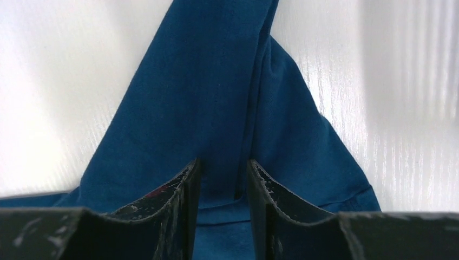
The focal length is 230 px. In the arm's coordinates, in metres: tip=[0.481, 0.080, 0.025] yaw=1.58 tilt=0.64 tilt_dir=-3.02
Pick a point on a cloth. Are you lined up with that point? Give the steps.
Cloth: pixel (217, 105)
Going straight down, the gripper lands at: (223, 162)
Offset right in the image: about -0.004 m
Offset up in the image: about 0.037 m
Image right, in the arm's axes = (cos(yaw), sin(yaw)) = (cos(1.58), sin(1.58)) = (-0.009, 1.000)
Image up, in the arm's axes = (-sin(yaw), cos(yaw)) = (-1.000, -0.009)
Move = offset right * image right + offset up * image up = -0.004 * (-0.009, 1.000) + 0.037 * (-1.000, -0.009) = (-0.037, -0.004) m
New position = tip + move = (0.481, 0.080) + (-0.037, -0.004) = (0.444, 0.076) m
Distance to move = sqrt((-0.037)^2 + (-0.004)^2) = 0.037 m
Lined up (within 0.02 m)? 0.037 >= 0.02, so no
